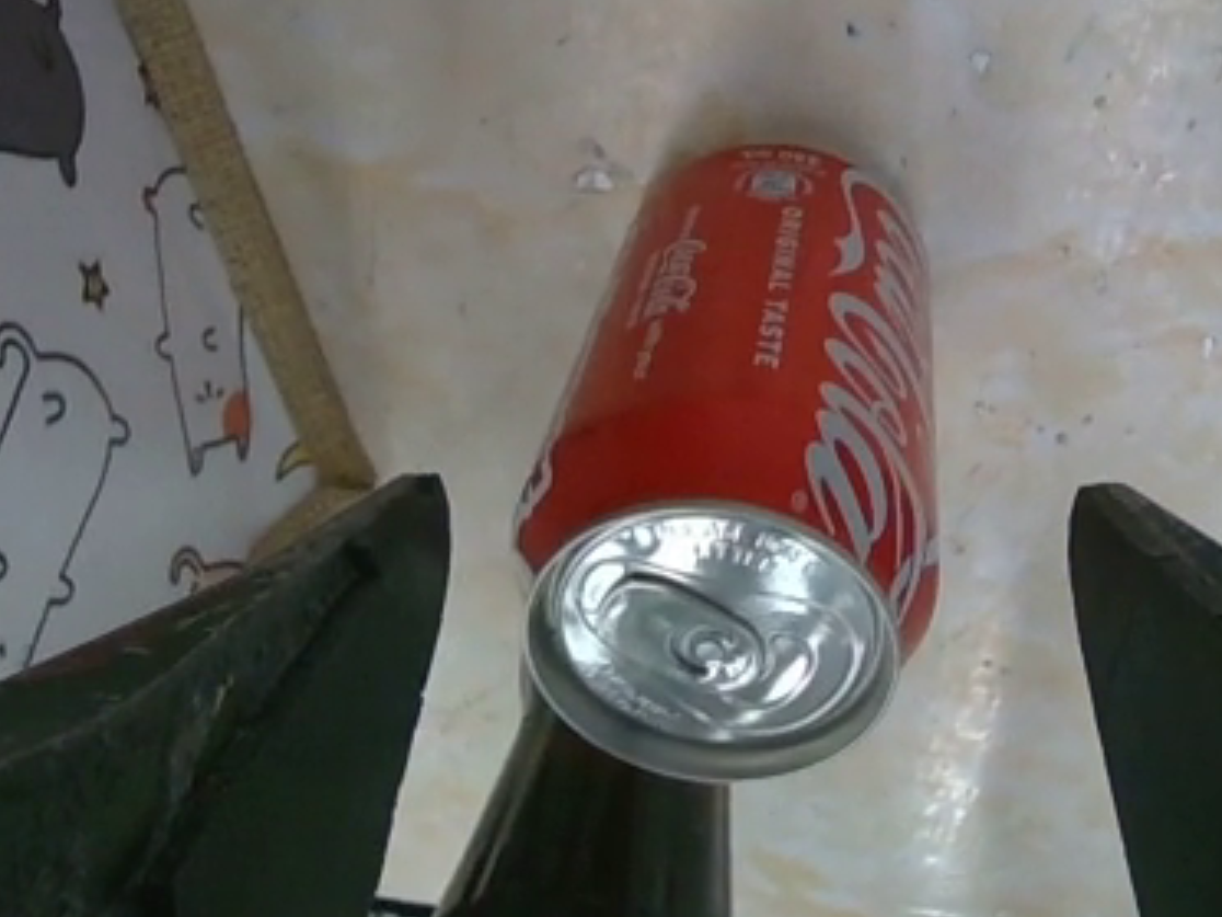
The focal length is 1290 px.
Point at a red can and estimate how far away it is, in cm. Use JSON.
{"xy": [747, 468], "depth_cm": 17.5}
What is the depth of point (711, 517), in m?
0.171
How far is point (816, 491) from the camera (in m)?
0.176
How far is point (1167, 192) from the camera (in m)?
0.267
